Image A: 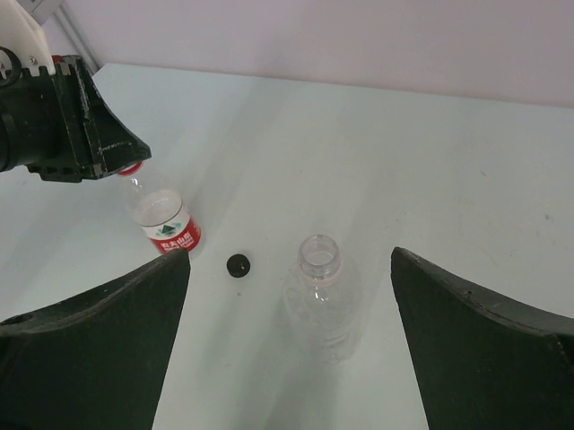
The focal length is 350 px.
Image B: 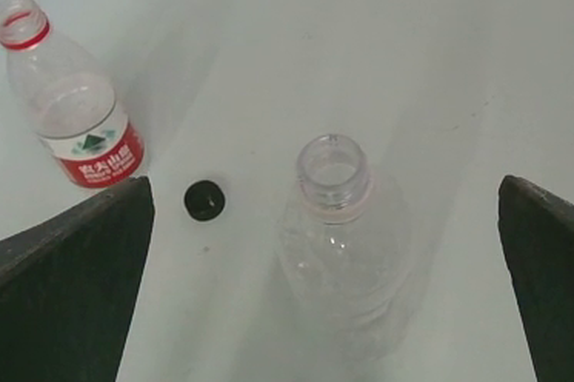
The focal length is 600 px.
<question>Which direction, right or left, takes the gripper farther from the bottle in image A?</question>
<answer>right</answer>
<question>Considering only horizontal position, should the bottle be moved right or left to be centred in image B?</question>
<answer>right</answer>
